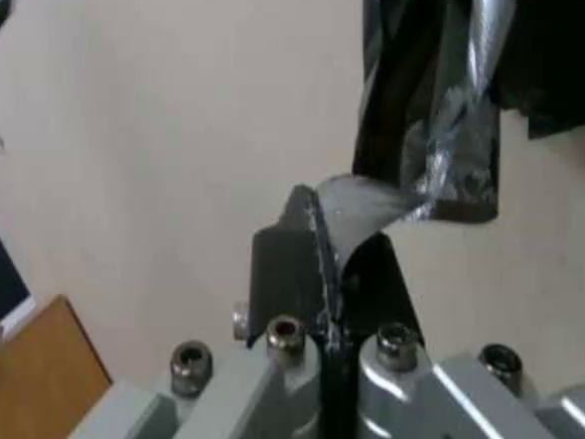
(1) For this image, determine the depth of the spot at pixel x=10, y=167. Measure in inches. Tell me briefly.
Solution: Roughly 46.7 inches from the viewpoint.
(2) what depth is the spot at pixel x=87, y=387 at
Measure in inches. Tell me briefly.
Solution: The camera is 54.2 inches from the spot at pixel x=87, y=387.
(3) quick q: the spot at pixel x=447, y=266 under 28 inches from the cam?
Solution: yes
